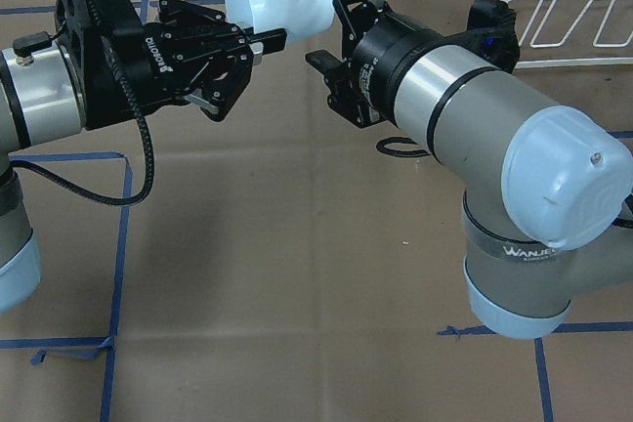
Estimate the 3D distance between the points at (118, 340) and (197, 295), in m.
0.10
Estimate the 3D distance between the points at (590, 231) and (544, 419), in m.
0.41
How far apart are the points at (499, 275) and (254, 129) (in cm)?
49.0
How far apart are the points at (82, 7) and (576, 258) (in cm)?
37.6
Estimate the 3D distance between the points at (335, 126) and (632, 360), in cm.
44.1
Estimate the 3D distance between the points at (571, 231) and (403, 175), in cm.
46.5
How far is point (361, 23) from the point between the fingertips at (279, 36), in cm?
9.0
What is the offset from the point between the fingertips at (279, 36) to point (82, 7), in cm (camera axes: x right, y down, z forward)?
-13.0, 0.5, -14.0
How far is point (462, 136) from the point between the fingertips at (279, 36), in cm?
23.0
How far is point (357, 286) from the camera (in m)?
0.81
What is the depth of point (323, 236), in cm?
83.4
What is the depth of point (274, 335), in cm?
79.1
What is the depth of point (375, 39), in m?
0.51
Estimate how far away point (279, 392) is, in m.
0.77
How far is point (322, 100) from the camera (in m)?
0.91
